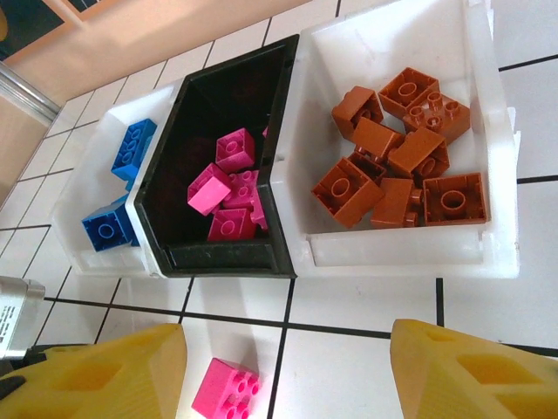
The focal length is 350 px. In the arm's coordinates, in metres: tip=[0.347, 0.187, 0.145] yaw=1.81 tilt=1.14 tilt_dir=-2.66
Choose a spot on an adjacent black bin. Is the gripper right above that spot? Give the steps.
Adjacent black bin: pixel (233, 95)
Spot straight below the gripper: (397, 399)
Gap right in the image ≈ -0.086 m
Gap up in the image ≈ 0.252 m
Image right, in the arm's axes = (cos(yaw), sin(yaw)) = (cos(1.81), sin(1.81)) = (-0.237, 0.972)
Image up, in the arm's axes = (-sin(yaw), cos(yaw)) = (-0.972, -0.237)
Move = gap right * image right + gap up * image up = -0.086 * (-0.237, 0.972) + 0.252 * (-0.972, -0.237) = (-0.225, -0.143) m
New position = tip + move = (0.347, 0.187) + (-0.225, -0.143) = (0.122, 0.044) m
Length of the move = sqrt((-0.225)^2 + (-0.143)^2) = 0.267 m
Lined up (within 0.02 m)? 0.267 >= 0.02, so no
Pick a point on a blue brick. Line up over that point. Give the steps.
Blue brick: pixel (126, 165)
Spot straight below the gripper: (397, 399)
Gap right in the image ≈ -0.206 m
Gap up in the image ≈ 0.211 m
Image right, in the arm's axes = (cos(yaw), sin(yaw)) = (cos(1.81), sin(1.81)) = (-0.237, 0.972)
Image up, in the arm's axes = (-sin(yaw), cos(yaw)) = (-0.972, -0.237)
Move = gap right * image right + gap up * image up = -0.206 * (-0.237, 0.972) + 0.211 * (-0.972, -0.237) = (-0.156, -0.250) m
New position = tip + move = (0.347, 0.187) + (-0.156, -0.250) = (0.191, -0.063) m
Length of the move = sqrt((-0.156)^2 + (-0.250)^2) = 0.295 m
Lined up already (within 0.02 m)? 0.295 >= 0.02, so no
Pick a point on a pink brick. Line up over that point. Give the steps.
Pink brick: pixel (229, 386)
Spot straight below the gripper: (397, 399)
Gap right in the image ≈ -0.091 m
Gap up in the image ≈ 0.010 m
Image right, in the arm's axes = (cos(yaw), sin(yaw)) = (cos(1.81), sin(1.81)) = (-0.237, 0.972)
Image up, in the arm's axes = (-sin(yaw), cos(yaw)) = (-0.972, -0.237)
Move = gap right * image right + gap up * image up = -0.091 * (-0.237, 0.972) + 0.010 * (-0.972, -0.237) = (0.012, -0.091) m
New position = tip + move = (0.347, 0.187) + (0.012, -0.091) = (0.359, 0.096) m
Length of the move = sqrt(0.012^2 + (-0.091)^2) = 0.092 m
Lined up already (within 0.02 m)? 0.092 >= 0.02, so no
